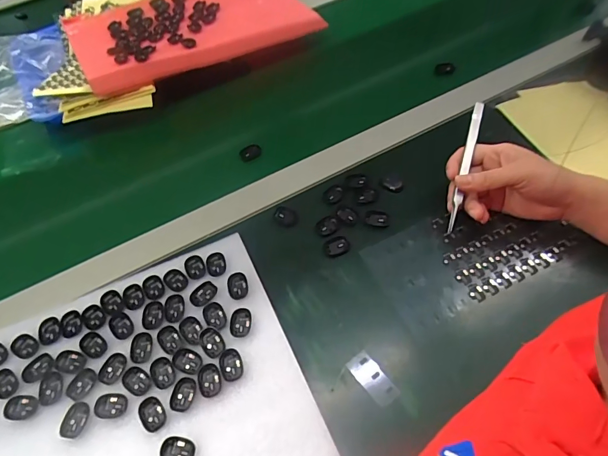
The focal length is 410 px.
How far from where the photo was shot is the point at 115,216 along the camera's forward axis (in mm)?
985

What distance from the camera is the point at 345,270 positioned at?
43.1cm

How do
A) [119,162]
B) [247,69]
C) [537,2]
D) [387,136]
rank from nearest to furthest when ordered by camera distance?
[387,136] → [247,69] → [119,162] → [537,2]

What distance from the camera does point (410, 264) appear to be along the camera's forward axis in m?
0.429

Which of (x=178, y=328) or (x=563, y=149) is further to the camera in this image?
(x=563, y=149)

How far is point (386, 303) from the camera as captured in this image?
40.8 centimetres

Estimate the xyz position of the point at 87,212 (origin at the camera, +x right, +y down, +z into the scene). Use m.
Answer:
(-0.502, -0.037, 0.930)

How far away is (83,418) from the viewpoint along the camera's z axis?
1.139 feet

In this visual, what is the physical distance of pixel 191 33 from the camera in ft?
2.058

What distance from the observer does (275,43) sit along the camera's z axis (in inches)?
24.10

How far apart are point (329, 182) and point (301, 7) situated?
361mm

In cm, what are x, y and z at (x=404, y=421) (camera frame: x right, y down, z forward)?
(8.3, 16.1, 35.1)

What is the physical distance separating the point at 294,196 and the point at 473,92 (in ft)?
1.055

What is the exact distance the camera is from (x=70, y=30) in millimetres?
681

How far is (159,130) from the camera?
767 mm

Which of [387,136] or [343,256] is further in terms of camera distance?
[387,136]

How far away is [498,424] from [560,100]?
492 mm

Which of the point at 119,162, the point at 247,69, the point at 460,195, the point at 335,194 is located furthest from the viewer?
the point at 119,162

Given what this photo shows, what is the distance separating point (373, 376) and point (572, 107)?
0.467m

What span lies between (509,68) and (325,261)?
412 mm

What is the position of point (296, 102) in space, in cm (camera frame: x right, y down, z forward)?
(-1.7, -26.4, 85.4)

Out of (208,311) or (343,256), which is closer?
(208,311)

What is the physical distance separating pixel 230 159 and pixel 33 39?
0.426 m
